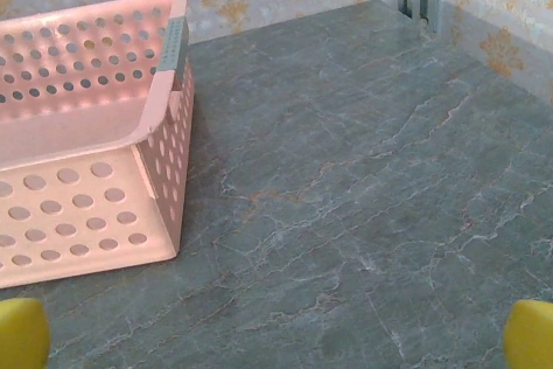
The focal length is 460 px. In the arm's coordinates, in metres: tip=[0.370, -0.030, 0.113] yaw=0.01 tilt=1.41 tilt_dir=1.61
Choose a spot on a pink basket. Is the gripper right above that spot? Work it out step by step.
Pink basket: at (43, 125)
Where the gripper would land: below the picture
Gap right in the picture ≈ -0.208 m
Gap up in the picture ≈ 0.264 m
Picture right, in the arm's axes = (cos(yaw), sin(yaw)) = (cos(0.01), sin(0.01)) = (1.000, 0.010)
Picture up, in the arm's axes = (-sin(yaw), cos(yaw)) = (-0.010, 1.000)
Move = gap right × picture right + gap up × picture up = -0.208 × (1.000, 0.010) + 0.264 × (-0.010, 1.000) = (-0.211, 0.262) m
New position = tip + move = (0.370, -0.030) + (-0.211, 0.262) = (0.159, 0.232) m
Distance to move = √((-0.211)² + 0.262²) = 0.336 m
Lined up (within 0.02 m)? 0.336 ≥ 0.02, so no
